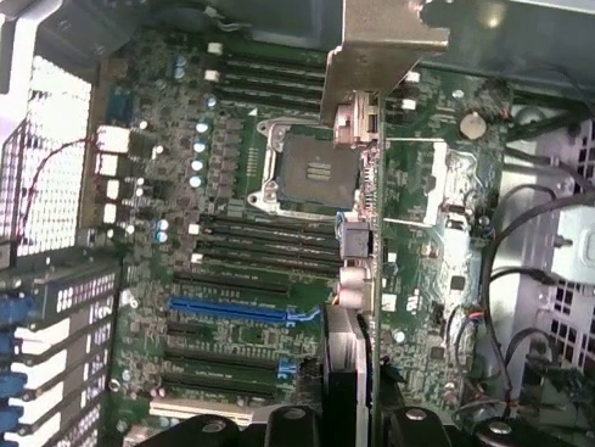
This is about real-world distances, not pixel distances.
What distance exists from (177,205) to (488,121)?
0.25 m

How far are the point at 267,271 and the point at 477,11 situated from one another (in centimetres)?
22.9

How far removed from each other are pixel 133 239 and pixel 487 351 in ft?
0.97

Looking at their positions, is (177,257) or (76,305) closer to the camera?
(76,305)

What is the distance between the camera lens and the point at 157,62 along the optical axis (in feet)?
1.23

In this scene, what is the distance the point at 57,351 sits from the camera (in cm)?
29.9

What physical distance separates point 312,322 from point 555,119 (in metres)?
0.26

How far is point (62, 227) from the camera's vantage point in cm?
32.5

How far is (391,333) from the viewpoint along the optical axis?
1.233 feet

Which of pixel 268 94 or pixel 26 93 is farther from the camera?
pixel 268 94

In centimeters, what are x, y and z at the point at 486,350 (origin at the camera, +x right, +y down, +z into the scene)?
(15.3, 10.3, 37.9)

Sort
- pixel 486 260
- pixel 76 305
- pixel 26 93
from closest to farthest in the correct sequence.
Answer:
pixel 26 93, pixel 76 305, pixel 486 260

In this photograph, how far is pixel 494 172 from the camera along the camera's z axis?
0.37 metres

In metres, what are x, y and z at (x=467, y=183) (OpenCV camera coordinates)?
(0.133, -0.031, 0.368)

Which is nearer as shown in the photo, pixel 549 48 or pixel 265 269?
pixel 549 48

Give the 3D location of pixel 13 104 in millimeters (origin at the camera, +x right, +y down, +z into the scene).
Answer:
(-138, -58, 241)

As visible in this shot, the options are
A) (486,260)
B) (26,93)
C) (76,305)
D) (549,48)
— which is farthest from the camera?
(486,260)

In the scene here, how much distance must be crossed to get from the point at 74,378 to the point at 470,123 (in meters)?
0.34

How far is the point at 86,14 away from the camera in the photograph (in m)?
0.27

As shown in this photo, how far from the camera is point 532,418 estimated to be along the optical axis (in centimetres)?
31.1

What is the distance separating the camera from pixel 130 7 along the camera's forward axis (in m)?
0.31

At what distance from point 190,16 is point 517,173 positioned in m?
0.28

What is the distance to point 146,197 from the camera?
0.38 meters
